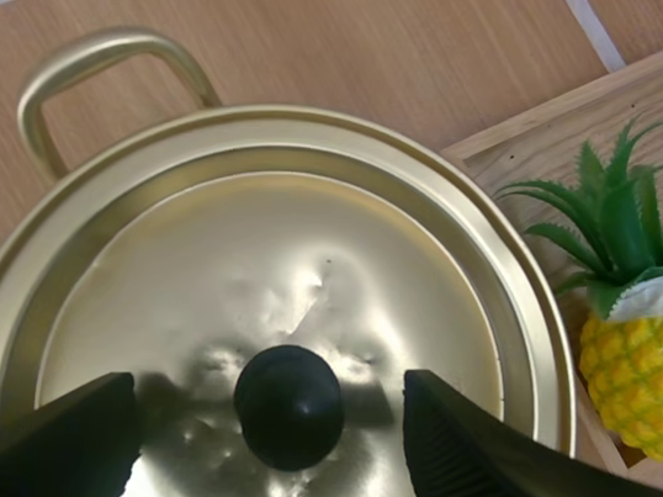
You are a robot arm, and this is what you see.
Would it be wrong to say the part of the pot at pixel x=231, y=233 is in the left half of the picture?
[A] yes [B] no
[B] no
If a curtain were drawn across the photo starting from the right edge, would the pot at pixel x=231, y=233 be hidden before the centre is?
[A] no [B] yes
[A] no
